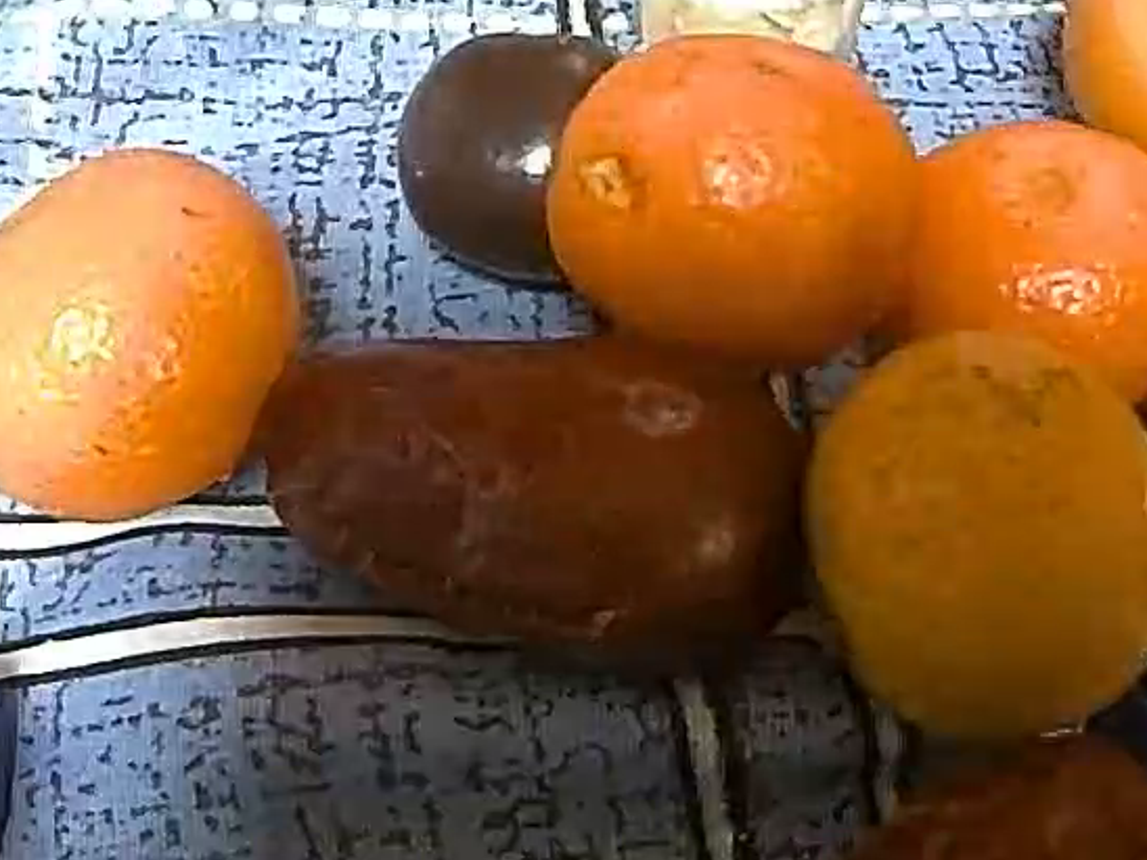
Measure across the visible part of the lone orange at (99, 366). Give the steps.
Physical span ~ 3.4 cm
Endpoints: (15, 502), (220, 173)
Span in pixels = sqrt((220 - 15)**2 + (502 - 173)**2) = 388 px
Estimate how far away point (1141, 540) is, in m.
0.089
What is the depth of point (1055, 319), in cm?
11.2
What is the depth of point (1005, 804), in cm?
8.7
